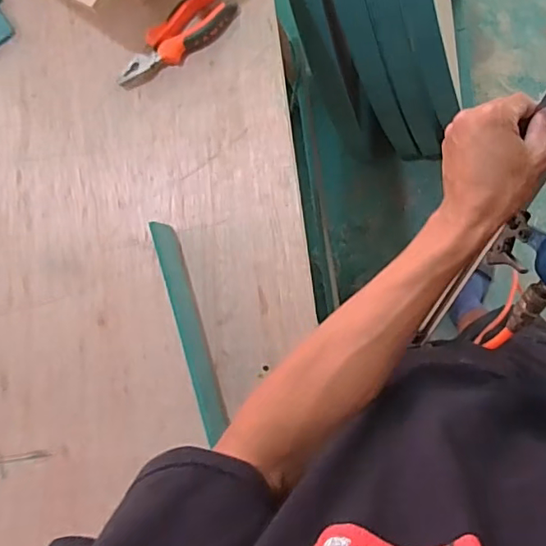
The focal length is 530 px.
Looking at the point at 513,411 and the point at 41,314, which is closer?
the point at 513,411

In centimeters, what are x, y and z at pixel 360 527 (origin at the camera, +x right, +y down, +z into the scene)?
(4.7, 12.9, 28.4)

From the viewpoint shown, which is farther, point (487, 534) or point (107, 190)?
point (107, 190)

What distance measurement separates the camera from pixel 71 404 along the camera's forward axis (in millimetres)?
724

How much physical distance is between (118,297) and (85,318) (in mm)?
46

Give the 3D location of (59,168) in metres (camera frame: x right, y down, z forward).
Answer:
(-0.265, -0.138, 0.724)

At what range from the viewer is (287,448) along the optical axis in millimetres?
387

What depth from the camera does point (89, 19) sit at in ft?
2.339

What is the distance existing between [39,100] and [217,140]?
0.802 ft

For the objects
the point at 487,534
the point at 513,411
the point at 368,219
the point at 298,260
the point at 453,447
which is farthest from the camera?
the point at 368,219

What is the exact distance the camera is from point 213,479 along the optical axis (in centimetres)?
34.7

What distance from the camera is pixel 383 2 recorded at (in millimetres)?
785

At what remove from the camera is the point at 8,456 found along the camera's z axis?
0.741 metres

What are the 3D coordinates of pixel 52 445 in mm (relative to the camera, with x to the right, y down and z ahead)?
(-261, 205, 739)

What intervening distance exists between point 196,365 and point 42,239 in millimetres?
259

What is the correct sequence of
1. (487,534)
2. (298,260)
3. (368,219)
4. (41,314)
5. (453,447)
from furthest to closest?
(368,219) → (41,314) → (298,260) → (453,447) → (487,534)

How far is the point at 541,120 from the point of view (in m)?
0.407

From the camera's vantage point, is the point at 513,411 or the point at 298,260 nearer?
the point at 513,411

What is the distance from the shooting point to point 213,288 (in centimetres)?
67.9

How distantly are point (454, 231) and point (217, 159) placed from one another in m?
0.373

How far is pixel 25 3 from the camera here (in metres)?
0.728

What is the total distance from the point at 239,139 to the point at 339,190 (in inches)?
31.05

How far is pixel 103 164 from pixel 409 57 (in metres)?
0.534
